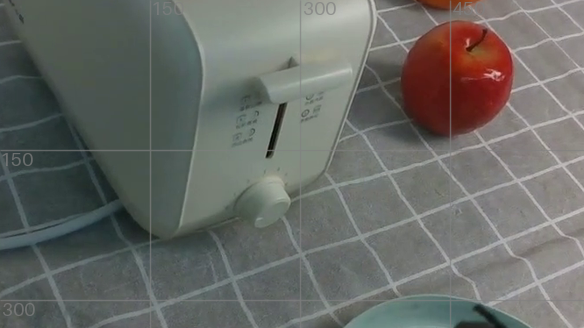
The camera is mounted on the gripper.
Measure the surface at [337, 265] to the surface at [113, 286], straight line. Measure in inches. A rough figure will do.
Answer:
About 6 inches.
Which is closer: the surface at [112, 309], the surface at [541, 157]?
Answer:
The surface at [112, 309] is in front.
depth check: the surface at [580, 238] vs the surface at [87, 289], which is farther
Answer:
the surface at [580, 238]
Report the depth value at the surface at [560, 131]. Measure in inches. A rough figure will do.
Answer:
Roughly 25 inches from the viewpoint.
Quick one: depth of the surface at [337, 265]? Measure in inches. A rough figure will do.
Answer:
It's about 20 inches away.
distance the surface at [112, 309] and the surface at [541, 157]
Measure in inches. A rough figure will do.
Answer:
About 14 inches apart.
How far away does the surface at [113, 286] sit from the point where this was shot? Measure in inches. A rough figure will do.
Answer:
It's roughly 17 inches from the lens.
